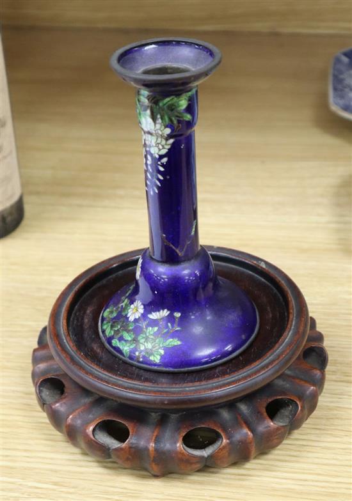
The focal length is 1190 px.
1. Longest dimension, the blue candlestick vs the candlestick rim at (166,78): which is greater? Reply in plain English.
The blue candlestick is bigger in reality.
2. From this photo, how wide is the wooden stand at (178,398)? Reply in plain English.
That'd be about 6.3 inches.
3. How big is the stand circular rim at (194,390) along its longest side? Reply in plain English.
5.6 inches or so.
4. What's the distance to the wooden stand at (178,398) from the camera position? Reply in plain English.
Somewhere near 24.7 inches.
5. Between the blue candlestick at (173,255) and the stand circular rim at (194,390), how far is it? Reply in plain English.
Just about 3.3 inches.
